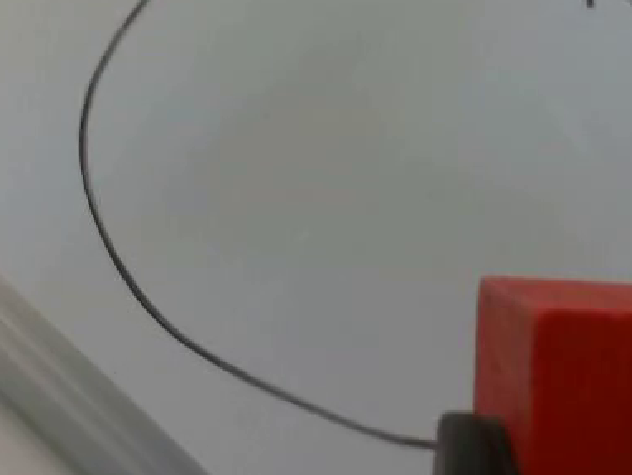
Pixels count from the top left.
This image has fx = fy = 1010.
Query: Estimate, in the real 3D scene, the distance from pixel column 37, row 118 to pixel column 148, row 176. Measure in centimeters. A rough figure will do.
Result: ~3 centimeters
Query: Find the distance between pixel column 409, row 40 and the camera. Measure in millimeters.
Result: ~226 millimeters
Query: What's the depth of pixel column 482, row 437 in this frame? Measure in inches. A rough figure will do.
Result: ~4 inches
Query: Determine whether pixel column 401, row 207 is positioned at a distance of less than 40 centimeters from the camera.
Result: yes
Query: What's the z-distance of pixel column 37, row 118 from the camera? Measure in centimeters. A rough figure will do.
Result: ~22 centimeters
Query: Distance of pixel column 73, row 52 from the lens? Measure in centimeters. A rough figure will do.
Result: ~22 centimeters
